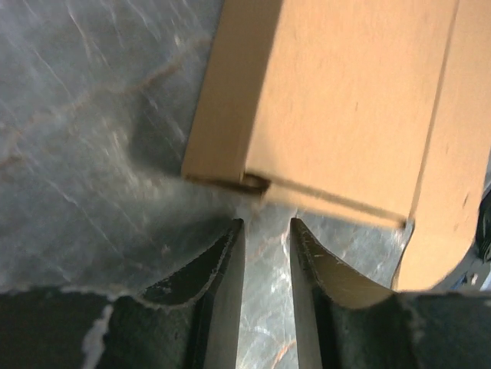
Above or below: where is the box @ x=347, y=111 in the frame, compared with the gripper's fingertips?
above
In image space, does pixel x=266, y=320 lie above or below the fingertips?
below
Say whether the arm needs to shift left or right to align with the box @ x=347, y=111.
right
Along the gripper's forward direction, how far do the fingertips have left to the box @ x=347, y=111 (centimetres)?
2.0 centimetres
